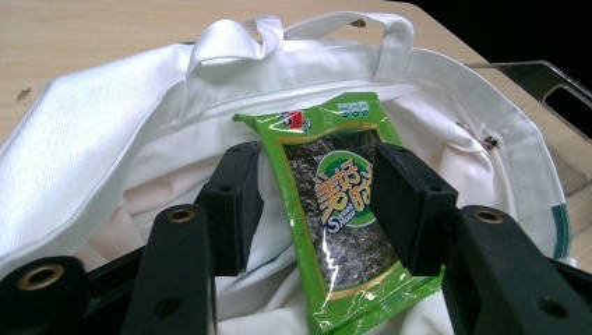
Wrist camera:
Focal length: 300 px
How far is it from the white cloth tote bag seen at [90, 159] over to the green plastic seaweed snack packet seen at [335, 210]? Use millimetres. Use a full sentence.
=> As the crow flies, the white cloth tote bag seen at [90, 159] to the green plastic seaweed snack packet seen at [335, 210] is 126 mm.
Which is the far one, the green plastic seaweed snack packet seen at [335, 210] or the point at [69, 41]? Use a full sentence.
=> Between the green plastic seaweed snack packet seen at [335, 210] and the point at [69, 41], the object deeper in the scene is the point at [69, 41].
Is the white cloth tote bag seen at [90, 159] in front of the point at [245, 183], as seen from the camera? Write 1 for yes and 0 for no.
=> 0
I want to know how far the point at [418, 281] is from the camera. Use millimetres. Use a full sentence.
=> From the lens, the point at [418, 281] is about 170 mm away.
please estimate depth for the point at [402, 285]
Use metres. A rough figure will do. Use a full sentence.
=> The point at [402, 285] has a depth from the camera of 0.17 m.
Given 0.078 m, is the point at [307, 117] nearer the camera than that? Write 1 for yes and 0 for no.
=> 0
